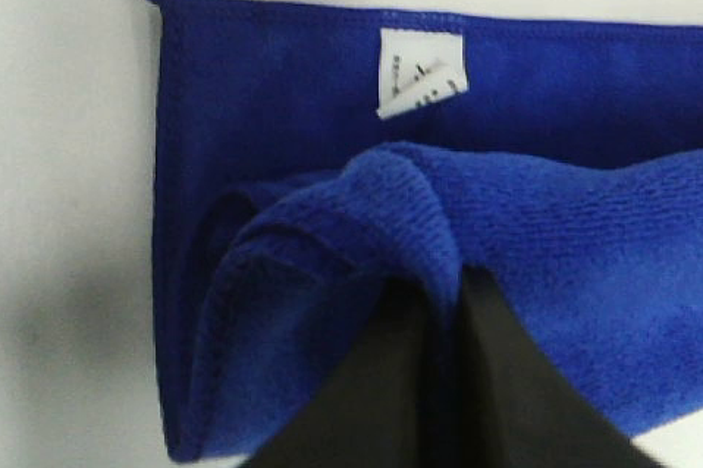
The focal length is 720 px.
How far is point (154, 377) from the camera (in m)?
0.180
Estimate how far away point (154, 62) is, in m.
0.182
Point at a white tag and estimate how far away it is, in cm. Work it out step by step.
Pixel: (420, 74)
Edges: (378, 73), (465, 76)
Span in the image = sqrt((465 - 378)**2 + (76 - 73)**2) = 87 px
Actual span ~ 2.5 cm
Depth = focal length * actual span / span in the image = 720 * 2.5 / 87 = 20.7 cm
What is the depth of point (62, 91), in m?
0.174
